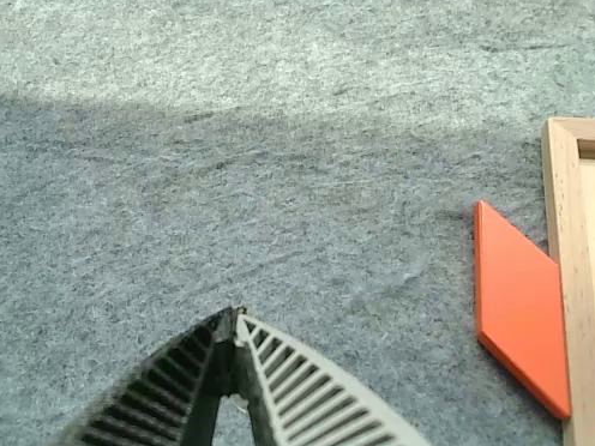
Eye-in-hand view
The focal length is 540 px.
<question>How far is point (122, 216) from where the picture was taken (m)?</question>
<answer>0.207m</answer>
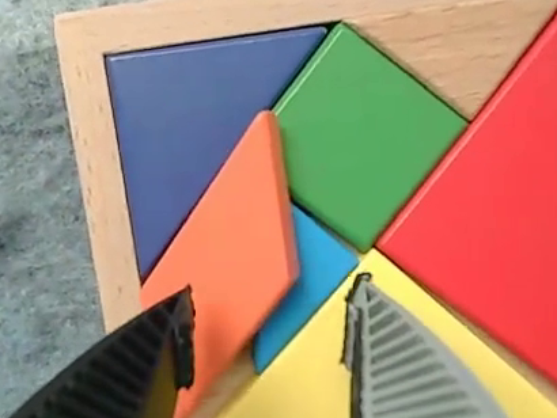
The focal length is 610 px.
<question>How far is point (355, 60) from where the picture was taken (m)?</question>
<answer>0.129m</answer>
